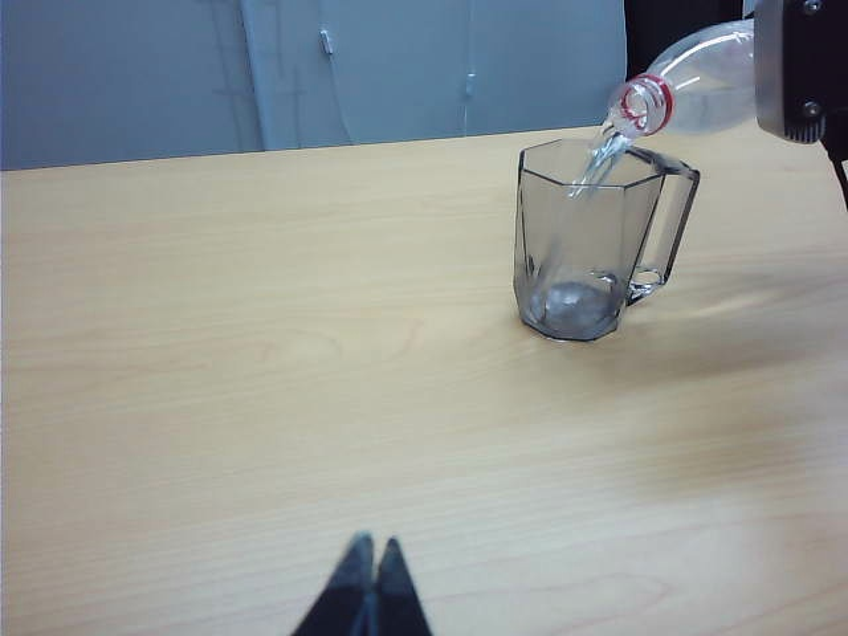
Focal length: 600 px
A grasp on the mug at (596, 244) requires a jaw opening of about 102 millimetres.
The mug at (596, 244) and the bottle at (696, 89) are 92 millimetres apart.
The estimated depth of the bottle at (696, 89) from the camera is 310 millimetres.
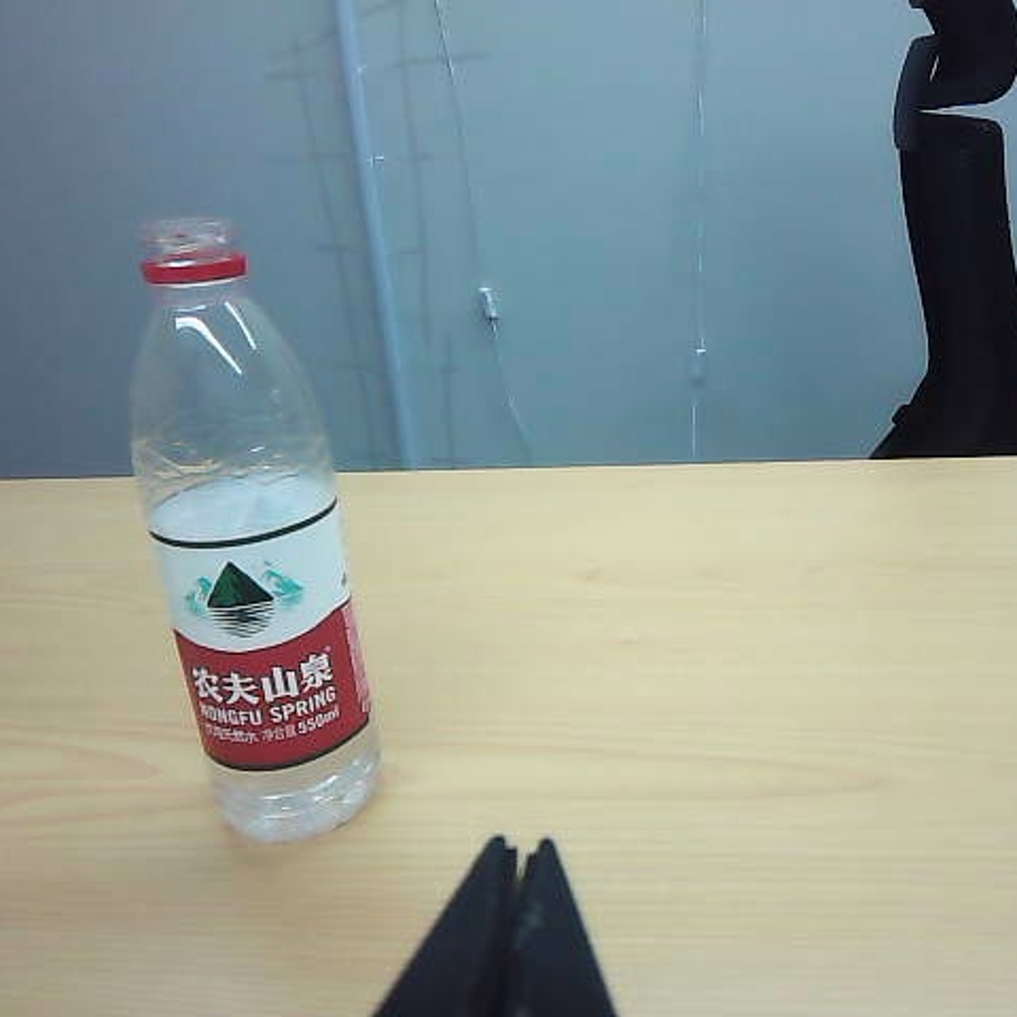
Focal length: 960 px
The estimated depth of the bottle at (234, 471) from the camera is 318 millimetres.
